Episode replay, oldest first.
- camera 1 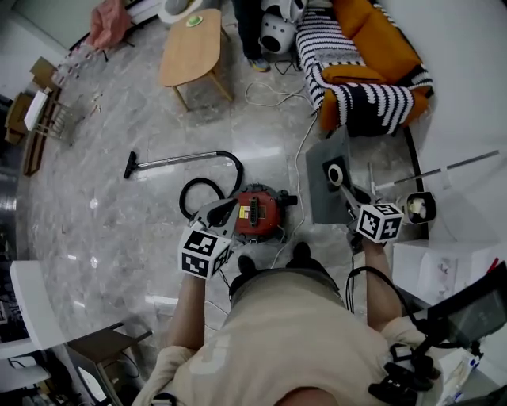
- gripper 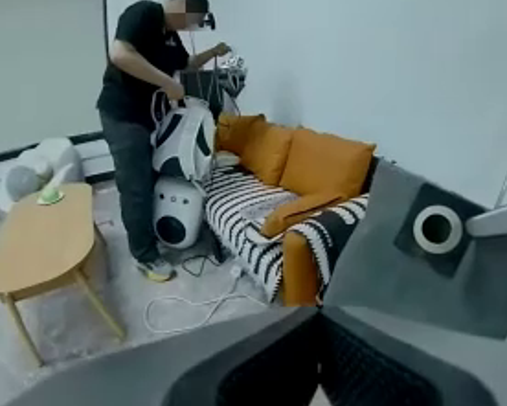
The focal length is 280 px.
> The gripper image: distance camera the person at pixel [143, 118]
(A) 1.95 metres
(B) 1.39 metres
(B)
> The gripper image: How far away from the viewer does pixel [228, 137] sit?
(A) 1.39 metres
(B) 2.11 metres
(B)
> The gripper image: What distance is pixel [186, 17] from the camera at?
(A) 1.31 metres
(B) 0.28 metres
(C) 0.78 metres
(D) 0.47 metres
(A)
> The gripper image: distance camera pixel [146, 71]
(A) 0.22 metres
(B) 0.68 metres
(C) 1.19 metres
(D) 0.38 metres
(C)
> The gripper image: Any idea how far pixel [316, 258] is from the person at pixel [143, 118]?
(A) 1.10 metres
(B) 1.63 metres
(A)
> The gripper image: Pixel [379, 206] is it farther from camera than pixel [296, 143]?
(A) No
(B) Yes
(A)
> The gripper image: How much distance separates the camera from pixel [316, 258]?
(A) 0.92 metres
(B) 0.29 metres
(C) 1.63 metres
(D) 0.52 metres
(A)
